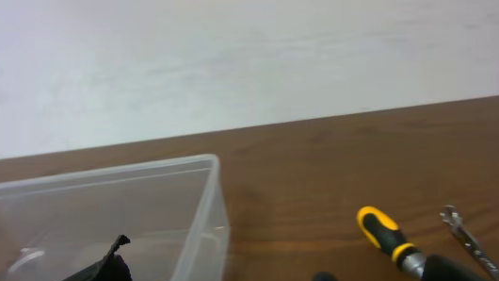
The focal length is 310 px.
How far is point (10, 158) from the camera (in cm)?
70.3
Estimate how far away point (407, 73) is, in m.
0.551
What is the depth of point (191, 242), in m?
0.226
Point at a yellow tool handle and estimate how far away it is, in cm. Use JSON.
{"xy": [379, 226], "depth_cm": 29.9}
